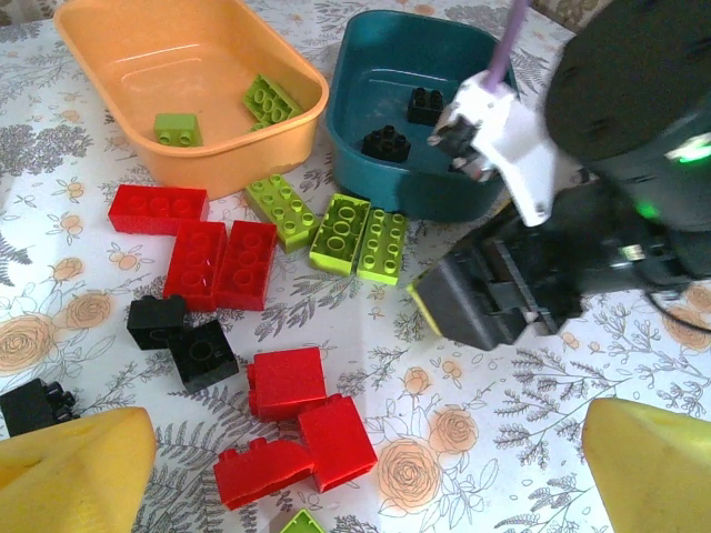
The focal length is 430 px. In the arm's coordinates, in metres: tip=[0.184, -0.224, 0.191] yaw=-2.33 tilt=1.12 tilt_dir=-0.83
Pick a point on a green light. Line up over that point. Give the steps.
Green light: pixel (648, 210)
Spot straight below the gripper: (319, 529)
Offset right in the picture ≈ 0.095 m
Offset up in the picture ≈ 0.072 m
Picture right, in the arm's axes = (cos(yaw), sin(yaw)) = (cos(-2.33), sin(-2.33)) = (-0.688, -0.725)
Picture up, in the arm's axes = (-sin(yaw), cos(yaw)) = (0.725, -0.688)
Move = offset right · picture right + offset up · picture up = 0.095 · (-0.688, -0.725) + 0.072 · (0.725, -0.688) = (-0.013, -0.118) m
Target = tip + move = (0.184, -0.224) + (-0.013, -0.118) = (0.171, -0.342) m
Distance to move = √((-0.013)² + (-0.118)²) = 0.119 m
Lined up already (within 0.02 m)? 0.119 ≥ 0.02, so no
